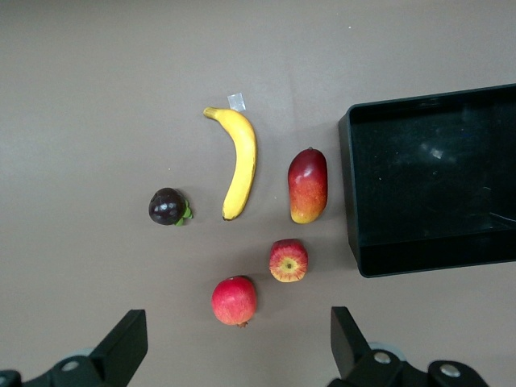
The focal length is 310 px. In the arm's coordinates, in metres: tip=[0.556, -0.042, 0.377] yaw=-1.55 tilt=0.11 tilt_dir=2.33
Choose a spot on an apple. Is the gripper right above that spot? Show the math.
Apple: at (289, 255)
Going straight down, the gripper lands at: (273, 196)
Gap right in the image ≈ 0.027 m
Gap up in the image ≈ -0.087 m
Image right, in the arm's axes = (cos(yaw), sin(yaw)) = (cos(-1.55), sin(-1.55)) = (0.021, -1.000)
Image up, in the arm's axes = (-sin(yaw), cos(yaw)) = (1.000, 0.021)
Move = gap right · image right + gap up · image up = 0.027 · (0.021, -1.000) + (-0.087) · (1.000, 0.021) = (-0.086, -0.029) m
New position = tip + move = (0.556, -0.042) + (-0.086, -0.029) = (0.470, -0.071) m
Distance to move = √((-0.086)² + (-0.029)²) = 0.091 m
Lined up (within 0.02 m)? 0.091 ≥ 0.02, so no
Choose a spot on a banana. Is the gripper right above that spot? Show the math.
Banana: at (235, 124)
Going straight down, the gripper lands at: (273, 196)
Gap right in the image ≈ -0.055 m
Gap up in the image ≈ 0.121 m
Image right, in the arm's axes = (cos(yaw), sin(yaw)) = (cos(-1.55), sin(-1.55)) = (0.021, -1.000)
Image up, in the arm's axes = (-sin(yaw), cos(yaw)) = (1.000, 0.021)
Move = gap right · image right + gap up · image up = -0.055 · (0.021, -1.000) + 0.121 · (1.000, 0.021) = (0.120, 0.058) m
New position = tip + move = (0.556, -0.042) + (0.120, 0.058) = (0.676, 0.016) m
Distance to move = √(0.120² + 0.058²) = 0.133 m
Lined up (within 0.02 m)? 0.133 ≥ 0.02, so no
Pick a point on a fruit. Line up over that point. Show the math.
Fruit: at (307, 169)
Going straight down, the gripper lands at: (273, 196)
Gap right in the image ≈ 0.056 m
Gap up in the image ≈ 0.050 m
Image right, in the arm's axes = (cos(yaw), sin(yaw)) = (cos(-1.55), sin(-1.55)) = (0.021, -1.000)
Image up, in the arm's axes = (-sin(yaw), cos(yaw)) = (1.000, 0.021)
Move = gap right · image right + gap up · image up = 0.056 · (0.021, -1.000) + 0.050 · (1.000, 0.021) = (0.051, -0.055) m
New position = tip + move = (0.556, -0.042) + (0.051, -0.055) = (0.607, -0.097) m
Distance to move = √(0.051² + (-0.055)²) = 0.075 m
Lined up before the move (within 0.02 m)? 0.075 ≥ 0.02, so no
